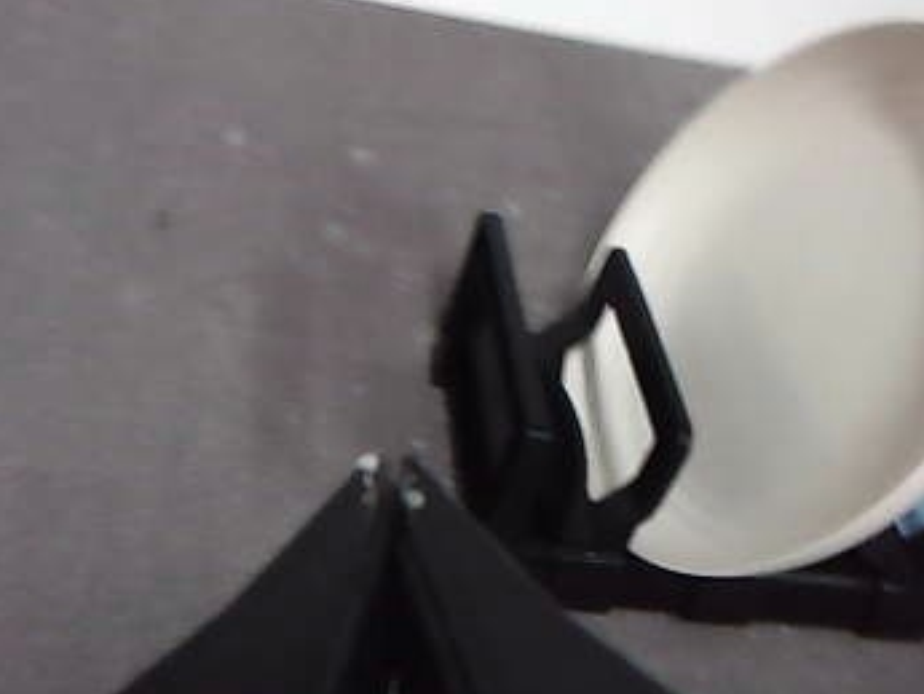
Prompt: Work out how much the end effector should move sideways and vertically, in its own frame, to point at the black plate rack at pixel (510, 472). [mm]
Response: Go 37 mm right and 123 mm down.

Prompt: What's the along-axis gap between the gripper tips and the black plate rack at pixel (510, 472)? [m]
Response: 0.214 m more.

